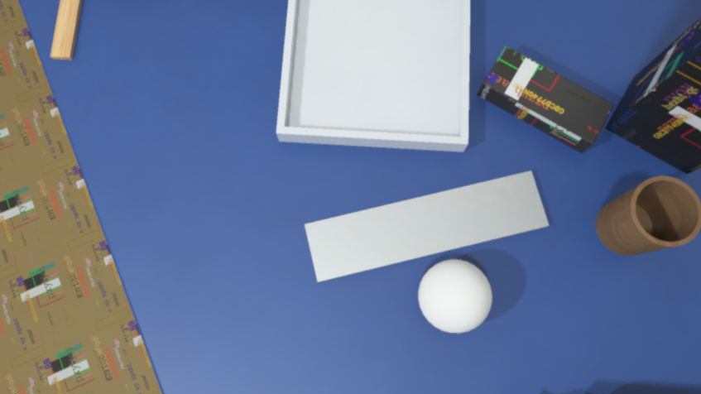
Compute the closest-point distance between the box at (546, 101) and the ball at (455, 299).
0.10 metres
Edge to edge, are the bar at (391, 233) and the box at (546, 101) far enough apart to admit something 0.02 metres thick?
Yes
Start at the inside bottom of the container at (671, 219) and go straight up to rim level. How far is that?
0.04 metres
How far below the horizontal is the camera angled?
77°
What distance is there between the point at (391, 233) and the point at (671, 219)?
0.16 metres
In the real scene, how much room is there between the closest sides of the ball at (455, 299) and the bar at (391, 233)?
0.01 metres
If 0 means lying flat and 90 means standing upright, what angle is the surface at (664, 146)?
90°
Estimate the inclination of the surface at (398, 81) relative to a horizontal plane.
0°
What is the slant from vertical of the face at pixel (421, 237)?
90°
